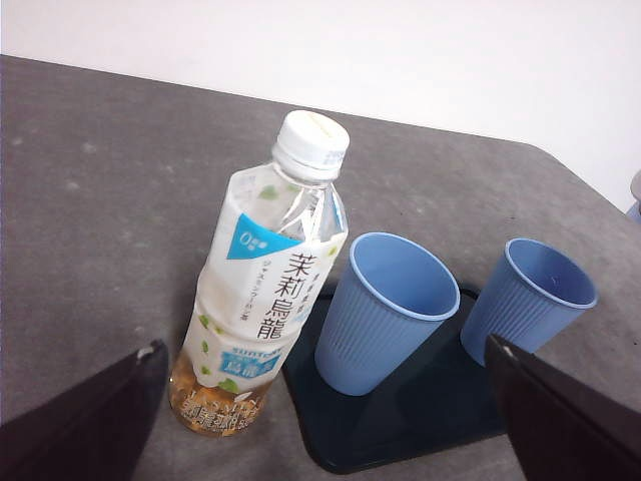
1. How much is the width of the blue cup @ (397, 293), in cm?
Somewhere near 7.1 centimetres.
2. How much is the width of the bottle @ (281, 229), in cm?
Somewhere near 6.0 centimetres.
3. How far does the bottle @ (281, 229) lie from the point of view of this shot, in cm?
Roughly 20.0 centimetres.
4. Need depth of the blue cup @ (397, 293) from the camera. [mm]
It's about 363 millimetres away.
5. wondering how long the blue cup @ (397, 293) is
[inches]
Roughly 4.8 inches at its longest.
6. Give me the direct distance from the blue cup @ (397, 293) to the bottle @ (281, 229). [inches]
They're about 7.3 inches apart.
